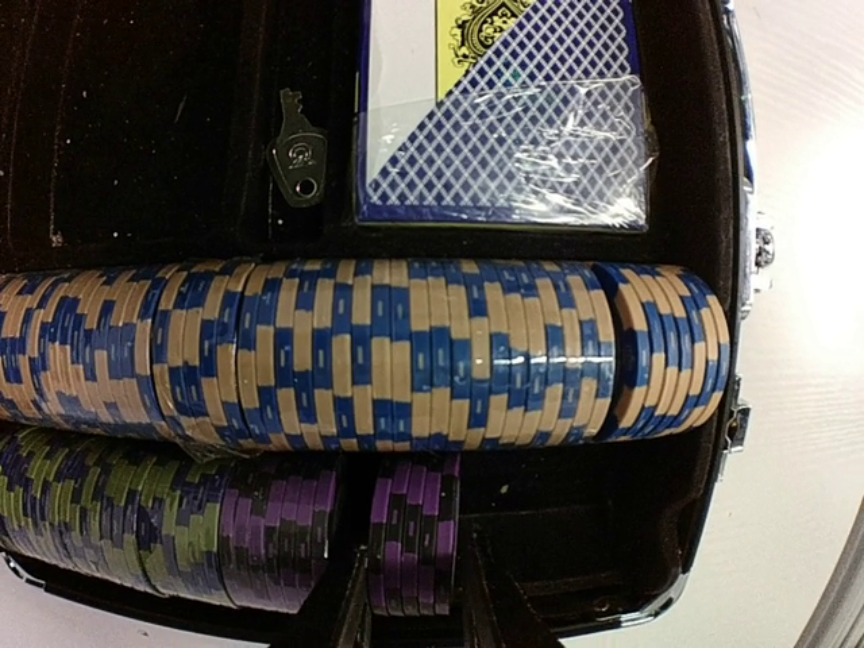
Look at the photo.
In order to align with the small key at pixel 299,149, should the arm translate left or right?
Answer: left
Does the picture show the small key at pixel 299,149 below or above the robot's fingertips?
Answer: above
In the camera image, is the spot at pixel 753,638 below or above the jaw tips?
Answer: below
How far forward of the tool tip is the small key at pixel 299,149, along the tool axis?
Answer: 5.4 cm
